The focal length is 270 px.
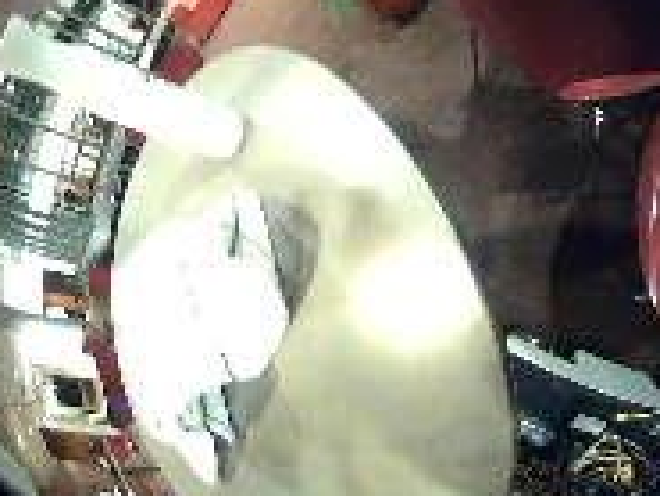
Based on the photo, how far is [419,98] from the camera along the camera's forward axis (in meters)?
0.919

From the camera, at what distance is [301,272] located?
204mm

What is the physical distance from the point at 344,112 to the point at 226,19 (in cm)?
373.4

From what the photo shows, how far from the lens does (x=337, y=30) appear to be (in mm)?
1212

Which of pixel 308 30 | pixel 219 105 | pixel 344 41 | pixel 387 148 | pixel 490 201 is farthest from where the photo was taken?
pixel 308 30

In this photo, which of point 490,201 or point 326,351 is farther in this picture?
point 490,201

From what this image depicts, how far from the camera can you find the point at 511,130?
27.97 inches

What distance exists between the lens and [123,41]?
3.475 meters

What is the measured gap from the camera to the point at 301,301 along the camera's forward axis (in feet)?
0.666

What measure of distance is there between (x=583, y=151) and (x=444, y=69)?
0.611 metres

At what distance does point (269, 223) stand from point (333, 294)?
8.6 cm

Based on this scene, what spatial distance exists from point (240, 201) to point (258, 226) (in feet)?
0.101

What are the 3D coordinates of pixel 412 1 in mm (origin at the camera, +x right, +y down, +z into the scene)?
(350, -1006, 774)

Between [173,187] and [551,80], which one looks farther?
[173,187]

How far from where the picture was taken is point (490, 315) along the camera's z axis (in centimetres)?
12.4

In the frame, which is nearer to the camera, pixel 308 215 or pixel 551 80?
pixel 308 215

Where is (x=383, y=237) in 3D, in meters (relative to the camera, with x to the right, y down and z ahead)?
(0.031, -0.005, 0.160)

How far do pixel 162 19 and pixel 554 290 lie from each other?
6.582 metres

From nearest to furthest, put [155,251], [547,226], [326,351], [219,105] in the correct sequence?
[326,351], [219,105], [155,251], [547,226]

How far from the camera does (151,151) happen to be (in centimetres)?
54.3

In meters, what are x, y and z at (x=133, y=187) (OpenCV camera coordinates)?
(-0.523, -0.116, 0.621)

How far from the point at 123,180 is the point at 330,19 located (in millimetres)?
4082

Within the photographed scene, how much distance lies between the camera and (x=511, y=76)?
0.674 metres
